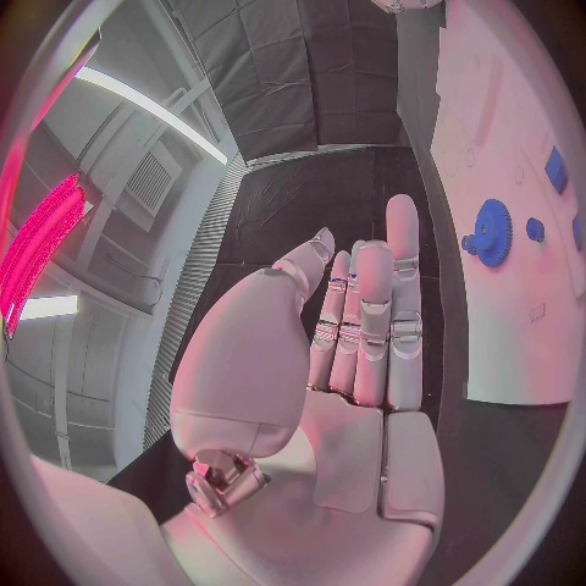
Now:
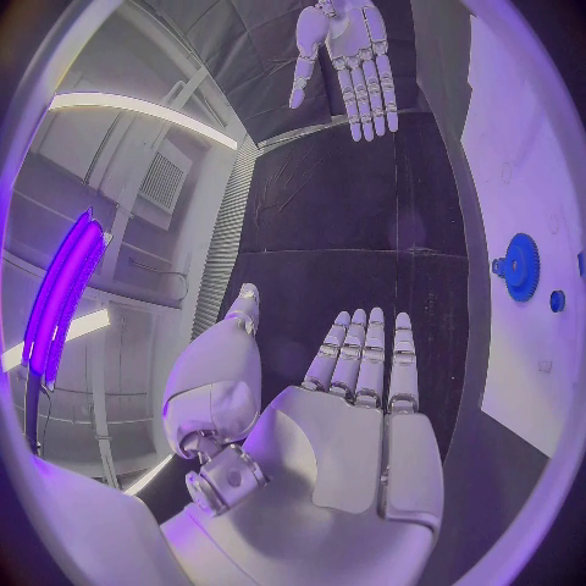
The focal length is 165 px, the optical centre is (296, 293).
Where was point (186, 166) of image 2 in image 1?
[175, 172]
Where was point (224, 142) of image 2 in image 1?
[215, 155]
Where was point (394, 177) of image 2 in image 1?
[372, 203]
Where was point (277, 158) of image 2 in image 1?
[263, 177]
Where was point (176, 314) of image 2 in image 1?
[146, 319]
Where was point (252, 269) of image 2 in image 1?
[228, 280]
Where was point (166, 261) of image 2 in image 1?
[143, 264]
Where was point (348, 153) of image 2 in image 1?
[331, 179]
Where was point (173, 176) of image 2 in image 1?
[161, 179]
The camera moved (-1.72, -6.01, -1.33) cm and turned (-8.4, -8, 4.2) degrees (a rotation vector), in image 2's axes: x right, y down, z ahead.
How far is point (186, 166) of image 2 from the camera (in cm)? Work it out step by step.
Match in image 1: (175, 172)
Lens distortion: too large to triangulate
Depth by eye ≈ 156.0 cm
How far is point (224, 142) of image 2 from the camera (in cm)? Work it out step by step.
Match in image 1: (215, 155)
Lens distortion: too large to triangulate
Depth by eye ≈ 142.1 cm
